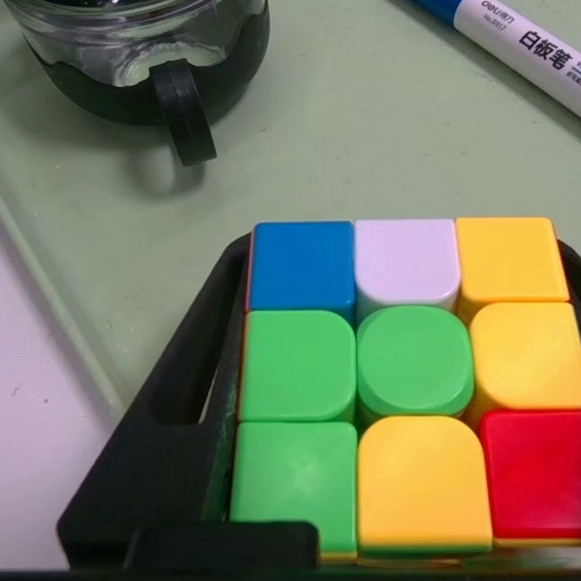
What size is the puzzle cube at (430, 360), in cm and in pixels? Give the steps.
Actual size ≈ 1.7 cm
Endpoints: (358, 366), (471, 357)
Apparent size = √((471 - 358)² + (366 - 357)²) = 113 px
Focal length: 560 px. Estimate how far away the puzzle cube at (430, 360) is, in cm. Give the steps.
Distance = focal length × actual size / apparent size = 560 × 1.7 / 113 = 8.4 cm
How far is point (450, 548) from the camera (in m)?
0.072
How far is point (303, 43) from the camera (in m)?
0.211
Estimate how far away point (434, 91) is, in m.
0.199
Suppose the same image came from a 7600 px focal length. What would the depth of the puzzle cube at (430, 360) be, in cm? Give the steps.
Distance = focal length × actual size / apparent size = 7600 × 1.7 / 113 = 114.3 cm
